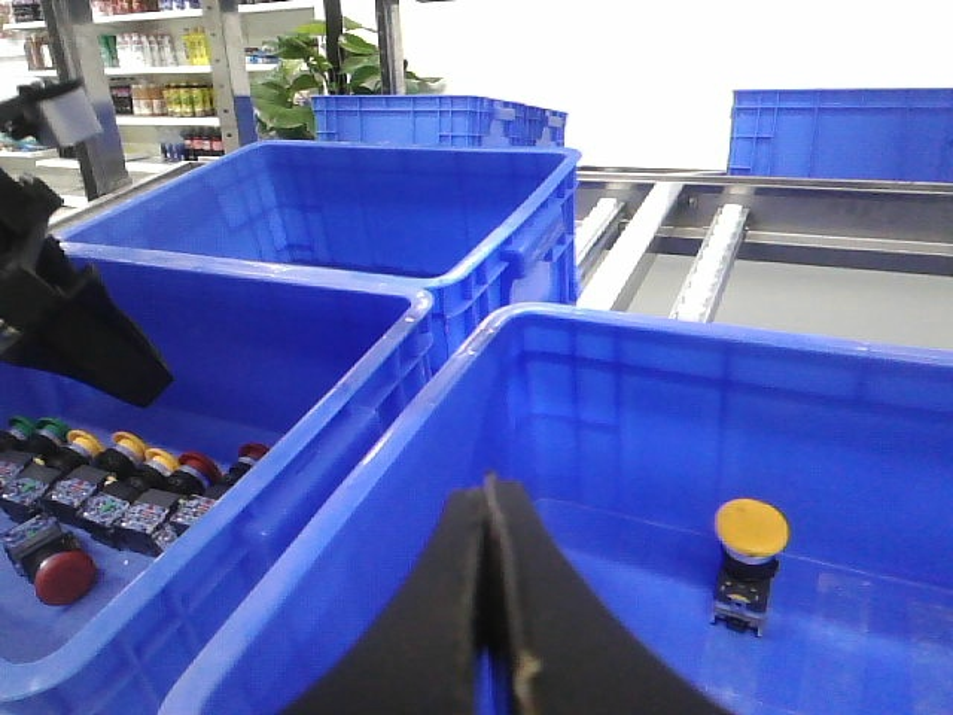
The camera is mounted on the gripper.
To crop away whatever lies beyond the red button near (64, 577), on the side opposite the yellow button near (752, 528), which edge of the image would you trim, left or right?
left
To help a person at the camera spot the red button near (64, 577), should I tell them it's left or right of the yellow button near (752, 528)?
left
